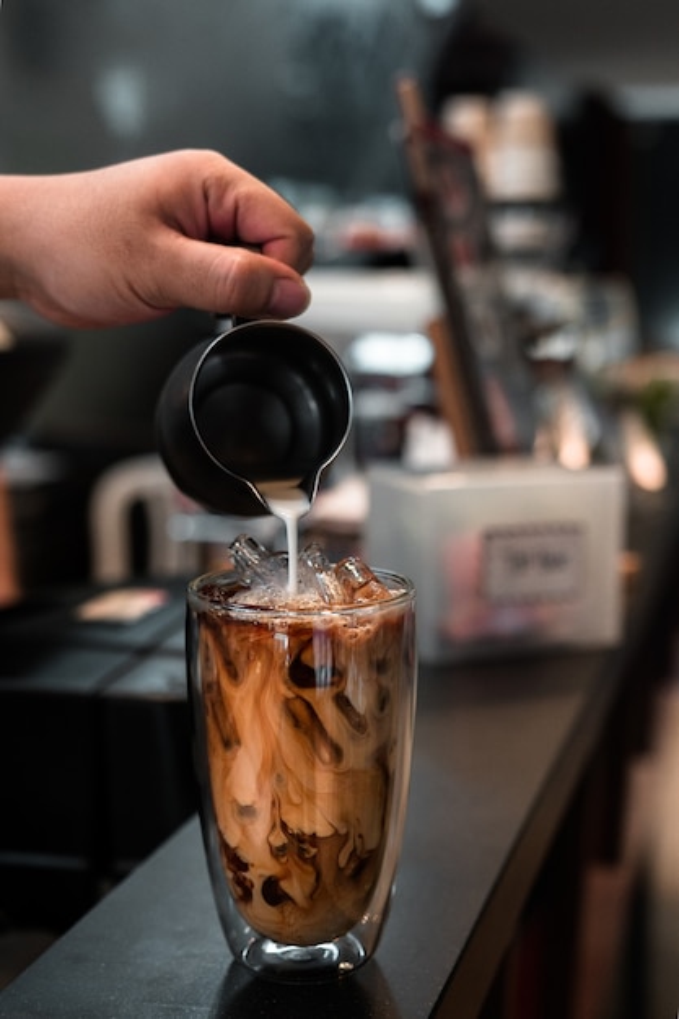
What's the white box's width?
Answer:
Probably around 14.9 centimeters.
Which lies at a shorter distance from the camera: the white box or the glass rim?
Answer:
Should be the glass rim.
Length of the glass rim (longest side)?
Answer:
I'd put the glass rim at 8.8 centimeters.
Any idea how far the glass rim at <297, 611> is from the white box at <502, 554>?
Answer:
43.2 centimeters or so.
